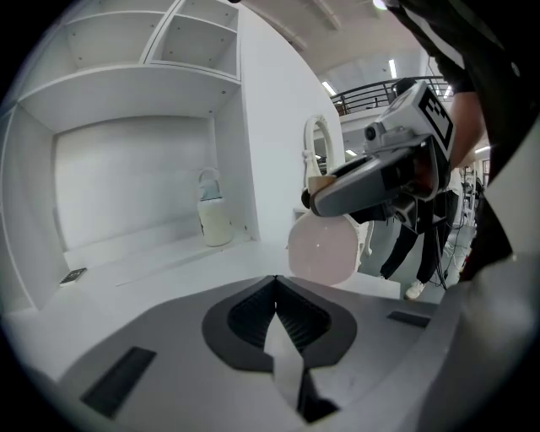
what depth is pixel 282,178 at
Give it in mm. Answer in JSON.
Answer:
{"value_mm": 826}
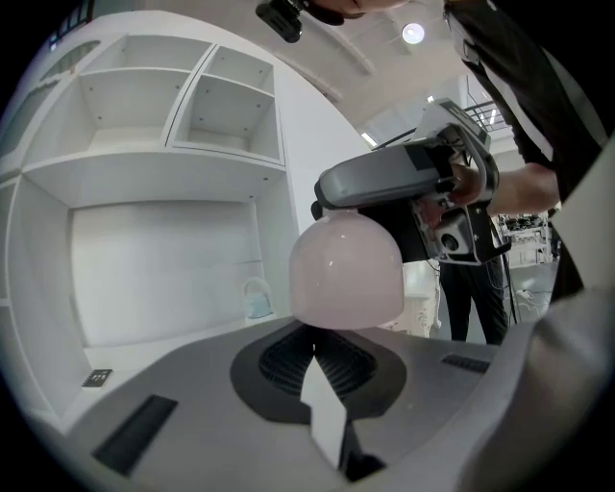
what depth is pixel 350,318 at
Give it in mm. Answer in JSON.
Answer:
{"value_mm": 82}
